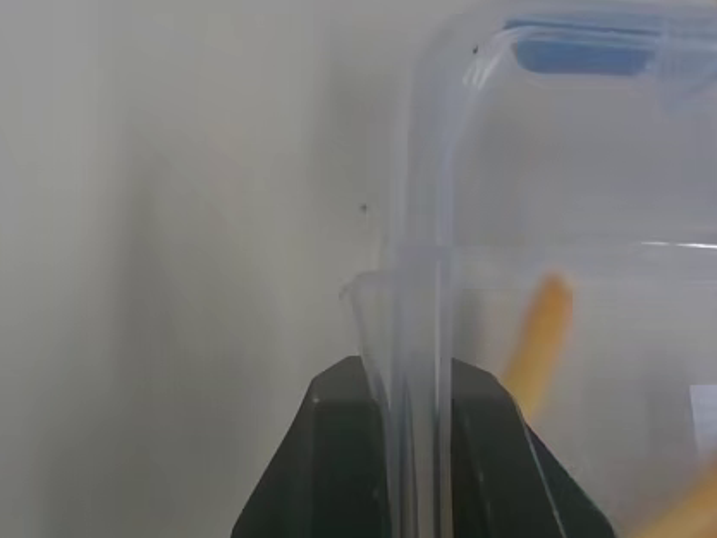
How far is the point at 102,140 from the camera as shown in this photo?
0.124 meters

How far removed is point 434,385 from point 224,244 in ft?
0.179

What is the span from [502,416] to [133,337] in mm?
67

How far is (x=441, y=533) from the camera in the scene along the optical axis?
0.233ft

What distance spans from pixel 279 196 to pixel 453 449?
70 mm

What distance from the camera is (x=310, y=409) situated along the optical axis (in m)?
0.076

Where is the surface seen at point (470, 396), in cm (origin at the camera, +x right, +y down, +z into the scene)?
(1.3, 1.5, 7.8)

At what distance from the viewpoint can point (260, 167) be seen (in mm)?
131

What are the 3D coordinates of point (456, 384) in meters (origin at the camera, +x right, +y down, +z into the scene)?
(0.011, 0.013, 0.079)

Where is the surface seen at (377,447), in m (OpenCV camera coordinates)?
(0.002, 0.018, 0.068)

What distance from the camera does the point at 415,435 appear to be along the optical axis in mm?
83

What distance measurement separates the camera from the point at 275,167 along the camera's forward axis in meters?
0.131

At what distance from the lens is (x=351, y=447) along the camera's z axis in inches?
2.68

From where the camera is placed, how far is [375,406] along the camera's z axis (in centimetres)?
7.5

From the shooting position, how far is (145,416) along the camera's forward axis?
11.0cm
